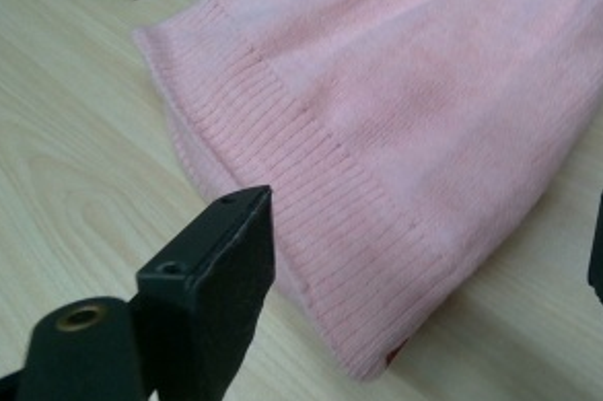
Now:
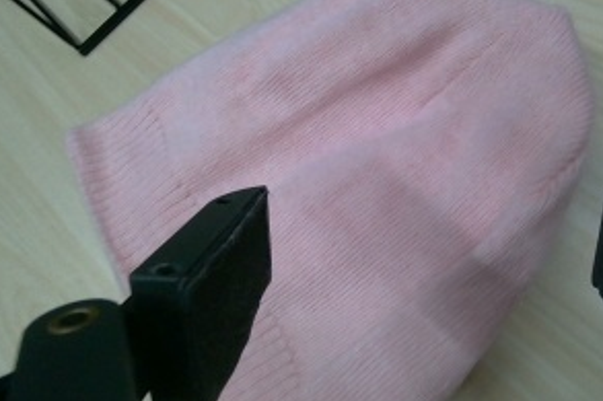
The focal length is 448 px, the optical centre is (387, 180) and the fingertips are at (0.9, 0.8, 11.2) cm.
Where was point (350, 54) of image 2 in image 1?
out of view
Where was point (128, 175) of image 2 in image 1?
[197, 55]
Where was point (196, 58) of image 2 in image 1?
out of view
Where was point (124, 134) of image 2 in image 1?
[190, 27]
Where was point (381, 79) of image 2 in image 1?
out of view
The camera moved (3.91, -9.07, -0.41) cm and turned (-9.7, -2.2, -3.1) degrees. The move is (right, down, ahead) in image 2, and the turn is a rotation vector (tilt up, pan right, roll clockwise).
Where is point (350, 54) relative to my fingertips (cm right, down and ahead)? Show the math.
Match in image 1: out of view, so can't triangulate
Depth: about 17.9 cm
Right of the camera = (x - centre x) * depth / focal length = (350 - 387) * 17.9 / 448 = -1.5 cm
Down from the camera = (y - centre y) * depth / focal length = (54 - 180) * 17.9 / 448 = -5.0 cm
Offset = (right, down, depth) - fingertips = (-1.5, -5.0, 17.9) - (0.9, 0.8, 11.2) = (-2.4, -5.8, 6.7) cm
Between the fingers? no
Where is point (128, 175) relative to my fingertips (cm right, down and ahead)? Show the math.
Match in image 1: (197, 55)
Lens distortion: small
Without the rotation = (197, 55) rotated by (9.7, 2.2, 3.1) degrees = (215, -39)
Parallax in y = -39 - 175 = -214 px
Pixels from centre = -39 - 180 = -219 px
Depth = (focal length * move down - pixels from centre * move ahead) / parallax = (448 * (-9.07) - (-219) * (-0.41)) / (-214) = (-4063.36 - 89.79) / (-214) = -4153.15 / (-214) = 19.4 cm
Right of the camera = (x - centre x) * depth / focal length = (128 - 387) * 19.4 / 448 = -11.2 cm
Down from the camera = (y - centre y) * depth / focal length = (175 - 180) * 19.4 / 448 = -0.2 cm
Offset = (right, down, depth) - fingertips = (-11.2, -0.2, 19.4) - (0.9, 0.8, 11.2) = (-12.1, -1.0, 8.2) cm
Between the fingers? no
